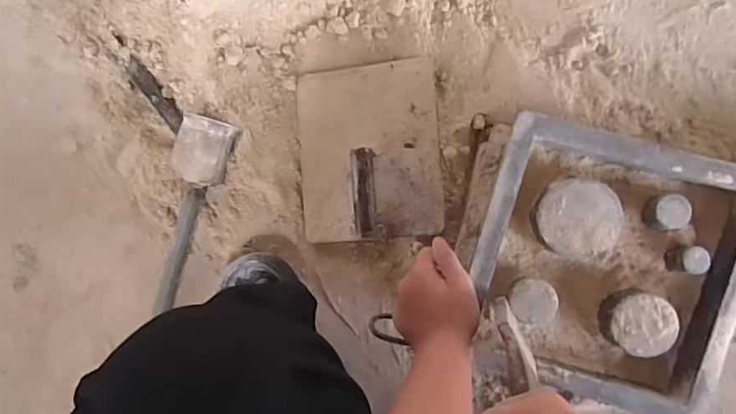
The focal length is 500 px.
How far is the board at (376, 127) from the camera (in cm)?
57.5
